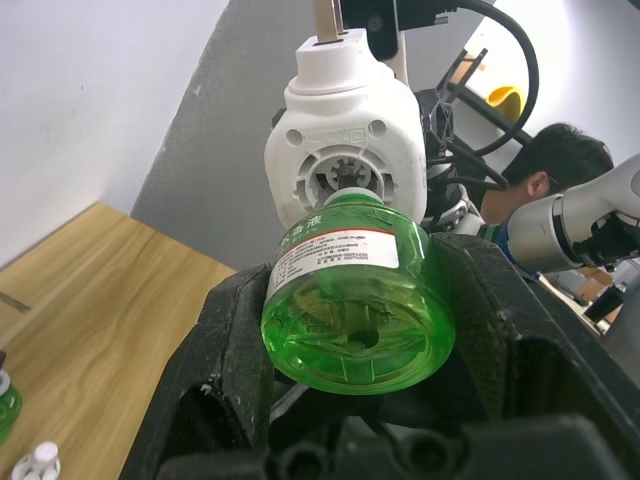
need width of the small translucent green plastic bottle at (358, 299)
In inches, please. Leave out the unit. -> 1.4
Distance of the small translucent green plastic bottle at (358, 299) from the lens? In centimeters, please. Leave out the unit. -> 8.1
